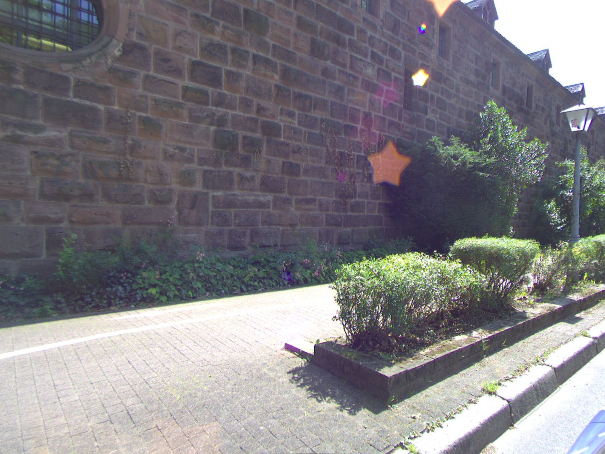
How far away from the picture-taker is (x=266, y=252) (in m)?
8.44

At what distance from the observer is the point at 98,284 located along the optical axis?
548 cm

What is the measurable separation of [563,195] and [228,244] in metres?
18.2

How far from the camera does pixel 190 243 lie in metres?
6.57

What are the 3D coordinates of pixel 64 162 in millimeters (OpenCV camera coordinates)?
(-3752, -984, 6017)

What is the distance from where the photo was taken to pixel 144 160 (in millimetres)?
6801

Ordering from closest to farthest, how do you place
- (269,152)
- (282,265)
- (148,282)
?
(148,282), (282,265), (269,152)

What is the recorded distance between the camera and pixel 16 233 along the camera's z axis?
5.67m

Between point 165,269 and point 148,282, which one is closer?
point 148,282

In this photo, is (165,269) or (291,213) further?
(291,213)

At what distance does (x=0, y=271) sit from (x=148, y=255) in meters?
1.96

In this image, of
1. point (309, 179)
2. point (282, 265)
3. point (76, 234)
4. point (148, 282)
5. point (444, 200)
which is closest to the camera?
point (76, 234)

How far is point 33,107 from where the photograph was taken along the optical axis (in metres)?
5.73

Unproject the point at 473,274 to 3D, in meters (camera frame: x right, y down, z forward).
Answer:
(2.31, 0.61, 5.00)

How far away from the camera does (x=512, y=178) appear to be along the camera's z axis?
12.4 meters

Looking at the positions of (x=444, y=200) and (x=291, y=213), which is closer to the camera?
(x=291, y=213)

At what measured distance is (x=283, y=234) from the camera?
883 centimetres

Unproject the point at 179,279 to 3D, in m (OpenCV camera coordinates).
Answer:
(-1.96, 0.79, 6.03)

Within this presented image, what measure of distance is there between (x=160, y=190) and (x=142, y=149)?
0.76m

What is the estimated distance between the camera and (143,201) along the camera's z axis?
22.4ft

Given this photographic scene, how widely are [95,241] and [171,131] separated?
7.56ft

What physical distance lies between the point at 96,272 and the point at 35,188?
1589 millimetres

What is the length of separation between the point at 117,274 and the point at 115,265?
0.52 ft
